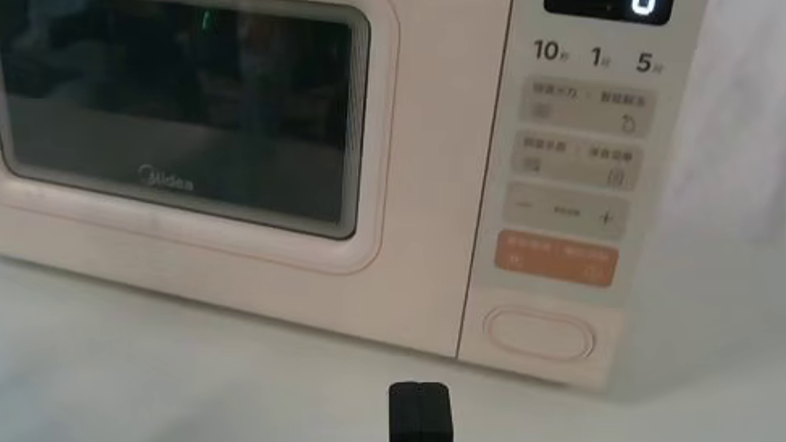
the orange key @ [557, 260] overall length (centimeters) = 5.7
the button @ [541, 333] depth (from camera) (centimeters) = 33.0
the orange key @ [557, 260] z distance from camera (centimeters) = 31.4
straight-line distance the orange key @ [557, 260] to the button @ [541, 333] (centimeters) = 4.3
